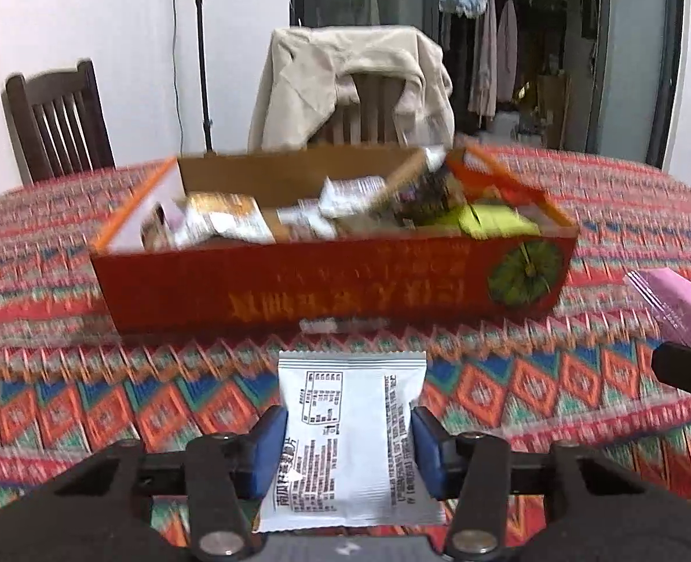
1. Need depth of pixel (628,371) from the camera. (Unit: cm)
24.3
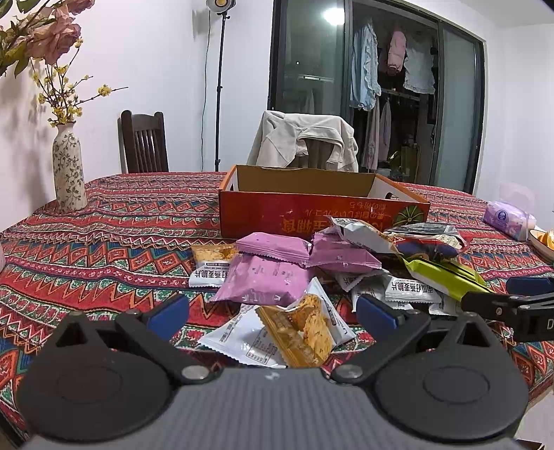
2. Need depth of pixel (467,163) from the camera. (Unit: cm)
229.8
